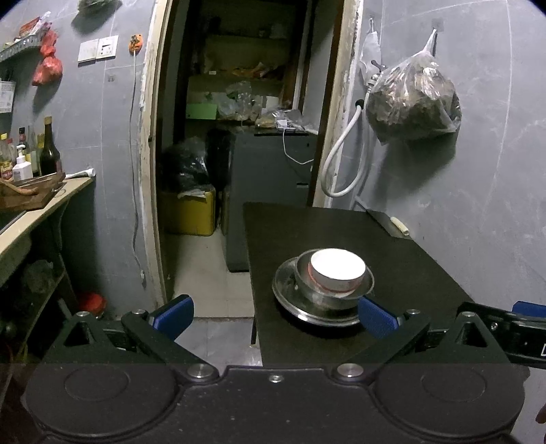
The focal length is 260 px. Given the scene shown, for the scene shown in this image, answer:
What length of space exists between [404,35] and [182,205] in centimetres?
173.4

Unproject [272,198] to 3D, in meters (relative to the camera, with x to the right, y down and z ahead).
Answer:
(-0.015, -0.210, 1.434)

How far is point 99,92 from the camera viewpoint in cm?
66.9

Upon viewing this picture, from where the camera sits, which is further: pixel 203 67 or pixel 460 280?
pixel 203 67

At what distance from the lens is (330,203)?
1078 mm

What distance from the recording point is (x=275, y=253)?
1.722ft

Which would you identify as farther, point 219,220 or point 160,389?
point 219,220

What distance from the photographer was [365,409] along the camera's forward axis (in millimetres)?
44

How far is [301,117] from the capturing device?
146.7 cm

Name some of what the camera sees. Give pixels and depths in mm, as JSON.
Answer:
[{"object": "steel bowl", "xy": [327, 294], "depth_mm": 352}, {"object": "steel plate", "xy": [286, 294], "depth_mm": 373}, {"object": "open doorway", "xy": [238, 137], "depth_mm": 1234}, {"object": "white hose", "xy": [329, 157], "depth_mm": 843}, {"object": "white bowl", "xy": [338, 270], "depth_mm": 367}, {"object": "black table", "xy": [392, 260], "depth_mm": 564}]

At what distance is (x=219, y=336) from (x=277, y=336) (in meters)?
0.982

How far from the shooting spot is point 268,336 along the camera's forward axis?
1.092 feet

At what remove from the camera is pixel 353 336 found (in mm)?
346

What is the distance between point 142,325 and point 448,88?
2.296 feet

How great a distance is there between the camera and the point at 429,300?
437mm

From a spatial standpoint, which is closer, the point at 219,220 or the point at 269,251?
the point at 269,251

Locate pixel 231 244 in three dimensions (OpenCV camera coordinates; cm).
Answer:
(-27.1, 5.7, 157.5)

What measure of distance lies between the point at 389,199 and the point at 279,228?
0.433 meters
